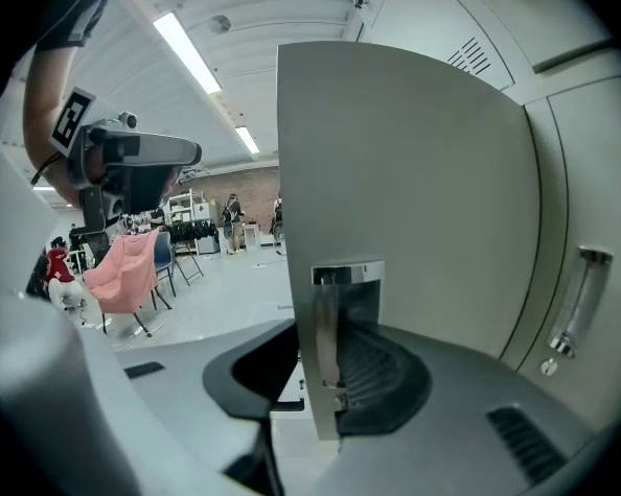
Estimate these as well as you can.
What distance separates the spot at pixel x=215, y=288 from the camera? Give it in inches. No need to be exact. Estimated at 73 in.
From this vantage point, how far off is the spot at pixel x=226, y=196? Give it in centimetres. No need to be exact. Estimated at 419 cm.
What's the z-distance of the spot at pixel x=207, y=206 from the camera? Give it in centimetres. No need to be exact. Depth: 387 cm.
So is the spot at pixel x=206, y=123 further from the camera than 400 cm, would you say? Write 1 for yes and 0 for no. 0
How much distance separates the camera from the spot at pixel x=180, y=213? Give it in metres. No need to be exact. I'd say 3.82 m.
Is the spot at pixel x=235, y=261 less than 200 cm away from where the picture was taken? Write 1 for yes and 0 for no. 0
